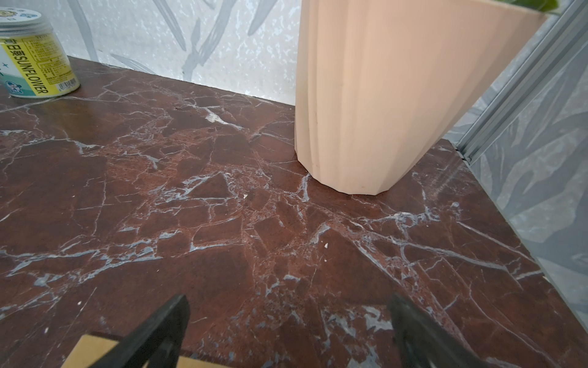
Question: Find the depth of pixel <242, 191>. (in cm) Digits only.
Answer: 24.3

Question: Looking at this photo, what's the depth of pixel <116, 59> (cm)? Digits only.
Answer: 44.0

Question: Distance, pixel <399, 287> to pixel <116, 59> (cm)? Digits only.
Answer: 62.8

